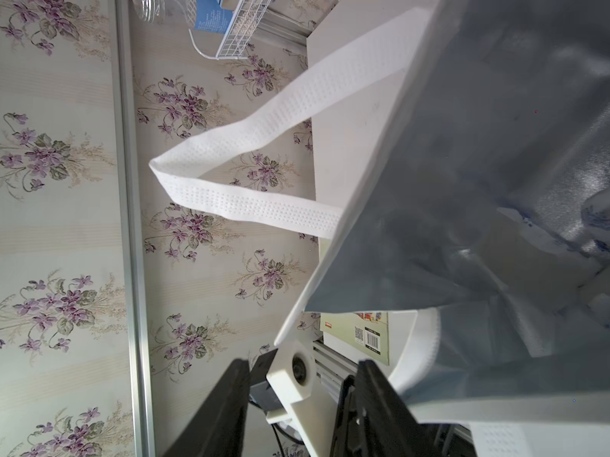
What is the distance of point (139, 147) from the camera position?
0.471 metres

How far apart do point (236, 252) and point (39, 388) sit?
36.7 cm

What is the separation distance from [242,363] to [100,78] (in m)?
0.565

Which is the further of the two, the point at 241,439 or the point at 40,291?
the point at 40,291

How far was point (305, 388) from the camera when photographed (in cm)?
19.0

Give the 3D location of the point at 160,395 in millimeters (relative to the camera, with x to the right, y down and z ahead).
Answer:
(-275, 297, 481)

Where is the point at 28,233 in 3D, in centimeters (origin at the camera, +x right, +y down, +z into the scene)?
(-43.1, 0.7, 38.6)

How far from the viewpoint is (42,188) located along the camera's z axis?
395mm

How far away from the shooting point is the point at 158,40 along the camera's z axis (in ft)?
1.611

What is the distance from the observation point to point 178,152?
0.426 feet

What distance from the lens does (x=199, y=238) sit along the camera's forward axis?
0.530 metres

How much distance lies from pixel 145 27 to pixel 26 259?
433 millimetres

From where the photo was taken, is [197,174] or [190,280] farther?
[190,280]

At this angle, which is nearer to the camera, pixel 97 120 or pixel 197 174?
pixel 197 174

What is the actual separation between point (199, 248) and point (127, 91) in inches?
11.45

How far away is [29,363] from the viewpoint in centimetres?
38.2

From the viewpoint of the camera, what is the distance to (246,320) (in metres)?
0.577

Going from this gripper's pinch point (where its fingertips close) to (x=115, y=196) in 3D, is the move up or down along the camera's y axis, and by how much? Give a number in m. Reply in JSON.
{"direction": "up", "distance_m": 0.104}

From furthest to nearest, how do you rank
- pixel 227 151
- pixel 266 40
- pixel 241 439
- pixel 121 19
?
pixel 266 40 > pixel 121 19 > pixel 227 151 > pixel 241 439

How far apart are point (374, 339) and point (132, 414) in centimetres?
45.8

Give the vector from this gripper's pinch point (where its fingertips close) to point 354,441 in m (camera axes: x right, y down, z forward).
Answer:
(0.036, 0.089, 0.086)

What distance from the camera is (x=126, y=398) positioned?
1.474 feet

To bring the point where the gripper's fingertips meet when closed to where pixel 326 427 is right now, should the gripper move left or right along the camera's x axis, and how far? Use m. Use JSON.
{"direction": "right", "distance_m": 0.019}

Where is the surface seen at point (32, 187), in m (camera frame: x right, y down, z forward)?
(-0.429, -0.061, 0.389)

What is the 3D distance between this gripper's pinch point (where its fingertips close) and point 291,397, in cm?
11.1

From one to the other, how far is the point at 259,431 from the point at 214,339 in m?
0.236

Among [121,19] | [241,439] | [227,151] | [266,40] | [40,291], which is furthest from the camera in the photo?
[266,40]
